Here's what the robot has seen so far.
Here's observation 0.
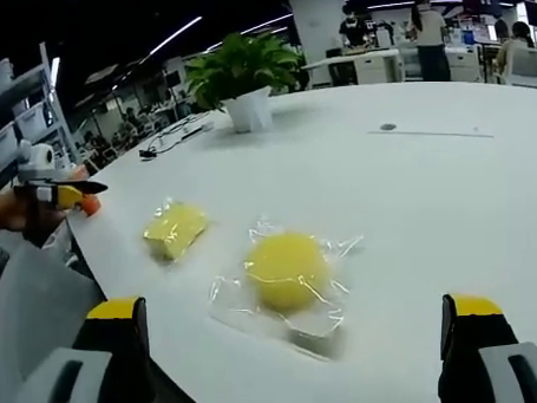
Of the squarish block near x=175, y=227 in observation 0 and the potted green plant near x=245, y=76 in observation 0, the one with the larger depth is the potted green plant.
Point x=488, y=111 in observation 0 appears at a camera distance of 16.7 in.
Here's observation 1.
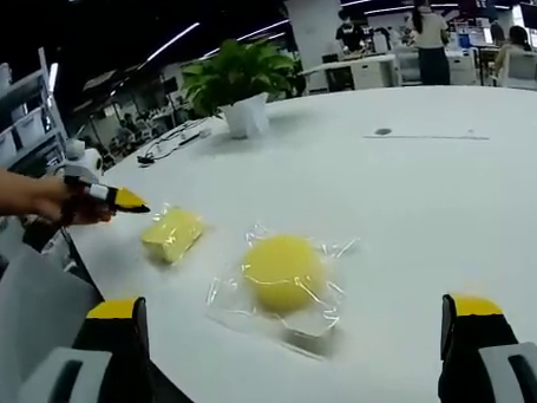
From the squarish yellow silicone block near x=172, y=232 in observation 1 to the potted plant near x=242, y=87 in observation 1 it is 20.5 in.
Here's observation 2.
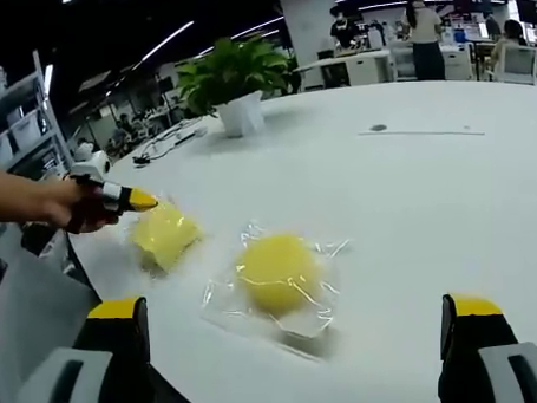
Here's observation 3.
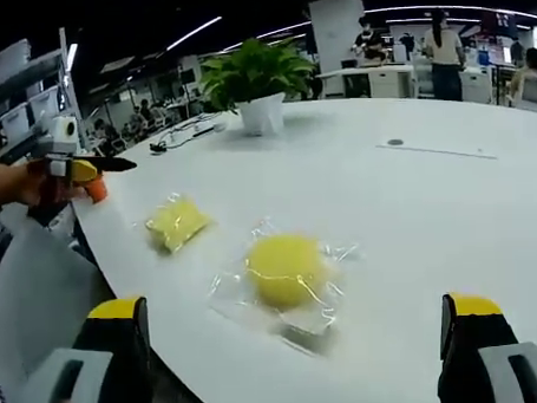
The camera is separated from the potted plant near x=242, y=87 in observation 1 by 27.6 in.
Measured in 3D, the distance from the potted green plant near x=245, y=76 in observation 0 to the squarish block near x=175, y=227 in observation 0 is 20.7 in.
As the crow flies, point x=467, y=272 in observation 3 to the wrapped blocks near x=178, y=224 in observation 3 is 15.7 in.
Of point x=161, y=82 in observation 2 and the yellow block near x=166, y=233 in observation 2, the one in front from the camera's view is the yellow block near x=166, y=233 in observation 2.
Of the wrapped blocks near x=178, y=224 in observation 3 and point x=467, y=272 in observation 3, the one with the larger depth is the wrapped blocks near x=178, y=224 in observation 3.
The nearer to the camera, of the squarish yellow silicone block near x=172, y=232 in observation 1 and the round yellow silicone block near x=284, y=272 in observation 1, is the round yellow silicone block.
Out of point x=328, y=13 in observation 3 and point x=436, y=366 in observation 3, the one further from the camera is point x=328, y=13 in observation 3.
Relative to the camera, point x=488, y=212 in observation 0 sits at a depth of 8.6 in.
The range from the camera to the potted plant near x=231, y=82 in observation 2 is 27.1 in.
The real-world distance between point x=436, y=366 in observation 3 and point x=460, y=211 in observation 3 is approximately 9.0 in.
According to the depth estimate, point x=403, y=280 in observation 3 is 8.7 in from the camera.
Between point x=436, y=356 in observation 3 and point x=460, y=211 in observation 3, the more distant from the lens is point x=460, y=211 in observation 3.
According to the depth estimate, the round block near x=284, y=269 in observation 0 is 8.8 in from the camera.
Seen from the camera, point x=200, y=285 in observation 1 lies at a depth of 11.9 in.
